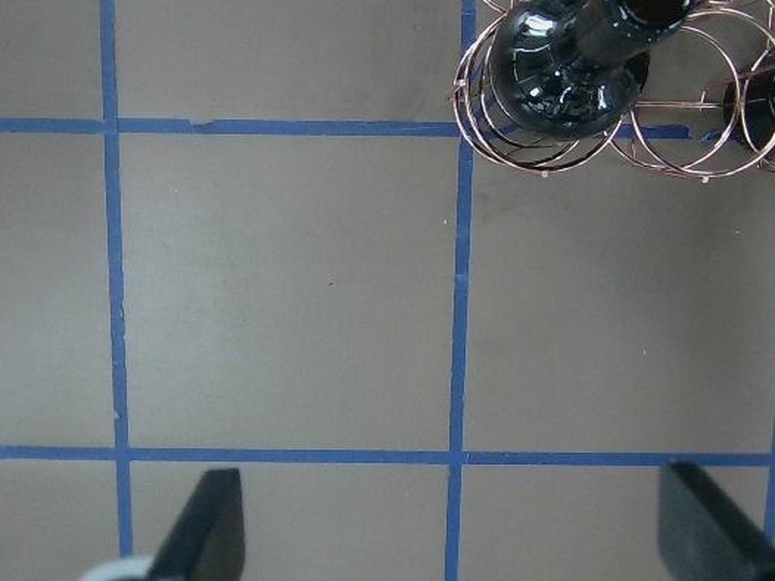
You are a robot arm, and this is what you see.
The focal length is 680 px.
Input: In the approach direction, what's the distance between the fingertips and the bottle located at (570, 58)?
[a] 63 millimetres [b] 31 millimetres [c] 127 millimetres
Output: c
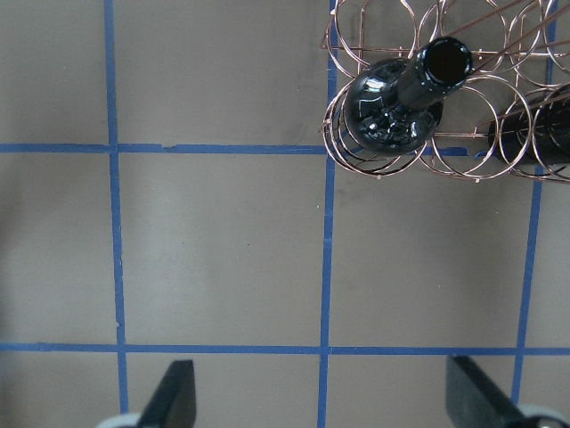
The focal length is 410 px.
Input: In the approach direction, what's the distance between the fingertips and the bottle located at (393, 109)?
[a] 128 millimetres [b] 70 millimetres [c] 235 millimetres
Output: a
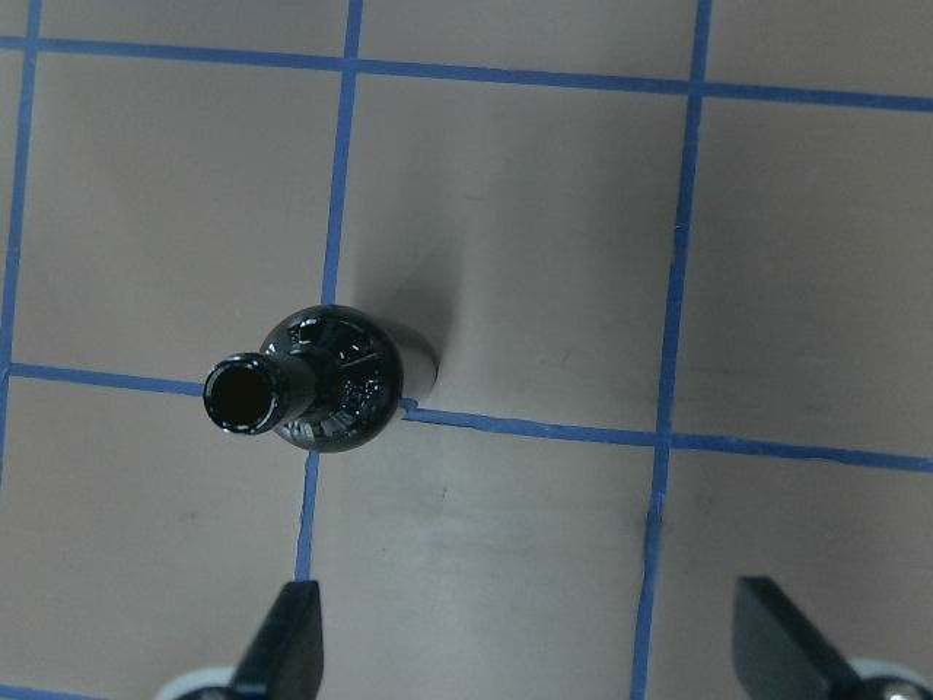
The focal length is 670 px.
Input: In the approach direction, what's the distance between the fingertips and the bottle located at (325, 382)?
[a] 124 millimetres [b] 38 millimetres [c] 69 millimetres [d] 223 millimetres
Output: a
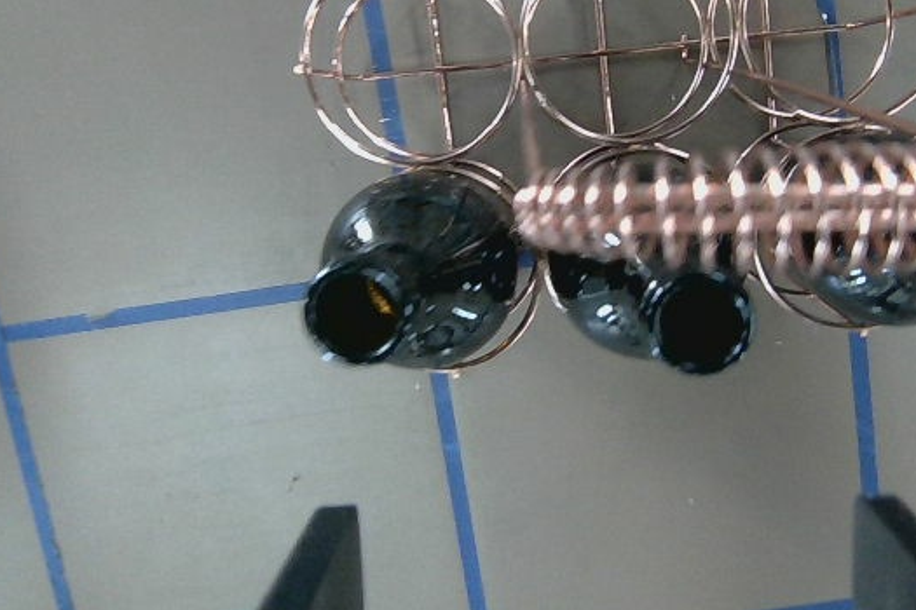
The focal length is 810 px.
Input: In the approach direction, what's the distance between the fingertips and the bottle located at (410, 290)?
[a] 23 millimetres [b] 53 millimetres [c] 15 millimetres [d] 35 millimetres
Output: d
